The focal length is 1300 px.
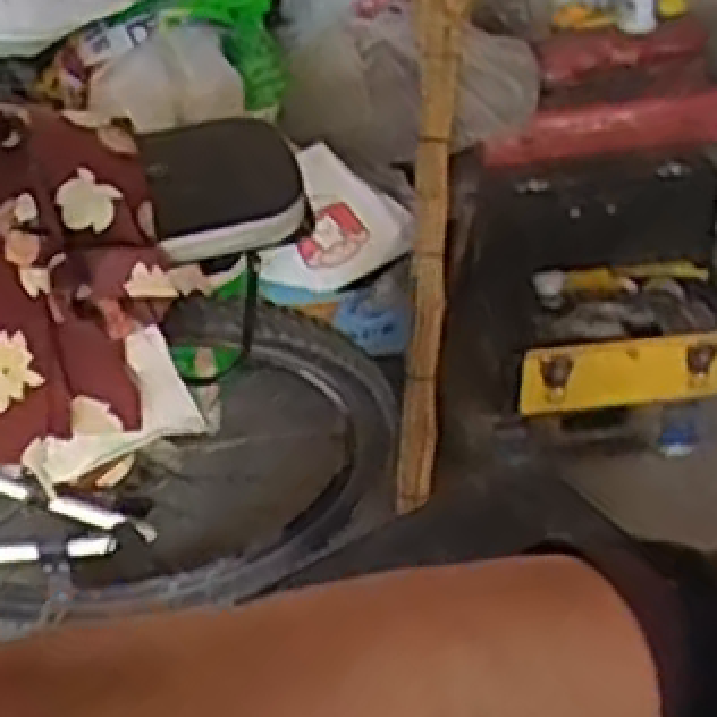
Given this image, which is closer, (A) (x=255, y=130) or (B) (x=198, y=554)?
(A) (x=255, y=130)

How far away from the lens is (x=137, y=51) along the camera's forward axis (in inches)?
65.40

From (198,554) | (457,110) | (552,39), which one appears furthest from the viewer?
(552,39)

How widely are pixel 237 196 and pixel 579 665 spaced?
3.195ft

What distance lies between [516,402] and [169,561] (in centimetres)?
55.8

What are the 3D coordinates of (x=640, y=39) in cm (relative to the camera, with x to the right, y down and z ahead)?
(47.7, -53.9, 221.3)

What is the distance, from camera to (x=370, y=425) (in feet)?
4.960

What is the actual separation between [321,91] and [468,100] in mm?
227

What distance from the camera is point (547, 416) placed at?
1922 millimetres

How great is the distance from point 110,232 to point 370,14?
0.883m

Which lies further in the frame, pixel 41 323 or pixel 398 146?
pixel 398 146

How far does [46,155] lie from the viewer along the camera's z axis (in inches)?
44.62

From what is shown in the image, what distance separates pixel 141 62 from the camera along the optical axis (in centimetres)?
167.3

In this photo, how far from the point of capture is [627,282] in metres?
1.962

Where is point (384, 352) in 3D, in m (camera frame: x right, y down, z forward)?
(0.039, -0.009, 1.996)

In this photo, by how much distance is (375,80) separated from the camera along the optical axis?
1.842 meters

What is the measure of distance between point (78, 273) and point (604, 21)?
1305mm

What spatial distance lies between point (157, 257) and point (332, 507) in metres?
0.597

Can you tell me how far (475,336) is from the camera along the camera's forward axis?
73.83 inches

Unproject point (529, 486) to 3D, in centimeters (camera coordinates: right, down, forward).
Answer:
(16.4, 12.2, 127.3)

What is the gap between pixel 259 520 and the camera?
1737mm

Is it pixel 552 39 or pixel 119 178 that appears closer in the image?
pixel 119 178

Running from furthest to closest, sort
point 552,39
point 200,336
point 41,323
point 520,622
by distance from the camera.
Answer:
point 552,39 > point 200,336 > point 41,323 > point 520,622
